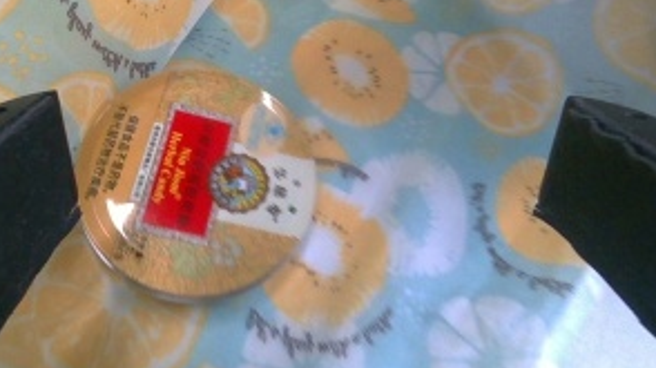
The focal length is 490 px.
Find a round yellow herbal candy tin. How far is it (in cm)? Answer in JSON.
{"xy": [197, 170], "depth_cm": 14.1}
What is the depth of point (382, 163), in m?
0.180
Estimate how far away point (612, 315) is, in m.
0.172
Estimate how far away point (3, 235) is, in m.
0.069
